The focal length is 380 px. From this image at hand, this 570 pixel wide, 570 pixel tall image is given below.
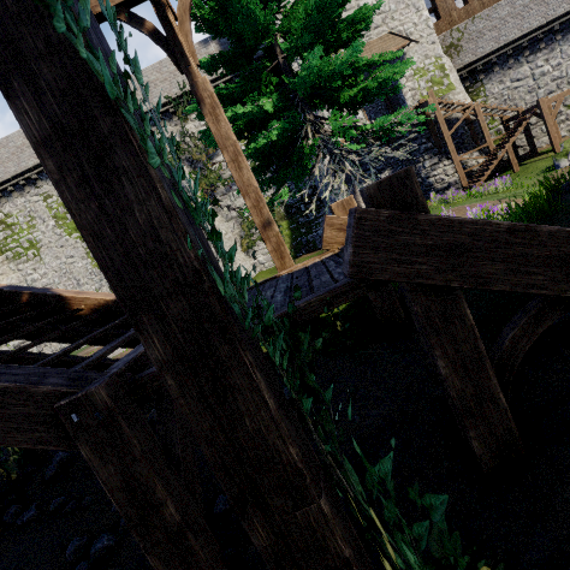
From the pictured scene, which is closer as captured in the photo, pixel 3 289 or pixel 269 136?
pixel 3 289

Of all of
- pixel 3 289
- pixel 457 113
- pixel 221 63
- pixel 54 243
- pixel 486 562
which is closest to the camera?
pixel 486 562

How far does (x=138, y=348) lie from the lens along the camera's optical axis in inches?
158

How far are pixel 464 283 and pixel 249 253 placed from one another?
1071 inches

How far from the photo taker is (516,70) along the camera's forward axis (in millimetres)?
25474

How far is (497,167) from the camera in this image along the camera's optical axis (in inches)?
915

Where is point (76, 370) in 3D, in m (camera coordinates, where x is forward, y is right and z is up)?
(3.33, -1.72, -0.71)

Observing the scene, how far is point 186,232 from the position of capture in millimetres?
1394

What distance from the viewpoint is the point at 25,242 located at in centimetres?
3005

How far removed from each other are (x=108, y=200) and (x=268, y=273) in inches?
1073

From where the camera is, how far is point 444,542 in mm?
1015

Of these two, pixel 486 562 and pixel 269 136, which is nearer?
pixel 486 562

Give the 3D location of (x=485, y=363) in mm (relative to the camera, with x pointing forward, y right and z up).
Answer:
(2920, 1579, -616)

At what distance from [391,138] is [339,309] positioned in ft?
73.4

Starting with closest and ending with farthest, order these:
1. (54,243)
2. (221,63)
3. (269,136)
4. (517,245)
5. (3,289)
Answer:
1. (517,245)
2. (3,289)
3. (269,136)
4. (221,63)
5. (54,243)

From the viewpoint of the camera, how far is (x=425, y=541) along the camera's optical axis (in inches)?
50.6

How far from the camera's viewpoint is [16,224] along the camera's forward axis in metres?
29.9

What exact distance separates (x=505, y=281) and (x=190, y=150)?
93.1 feet

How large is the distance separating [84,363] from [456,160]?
24.6m

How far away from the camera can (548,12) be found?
78.1ft

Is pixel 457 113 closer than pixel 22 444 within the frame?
No

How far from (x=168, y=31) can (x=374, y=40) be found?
2229 centimetres

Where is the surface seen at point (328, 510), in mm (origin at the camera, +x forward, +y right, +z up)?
(1553, 183, -914)
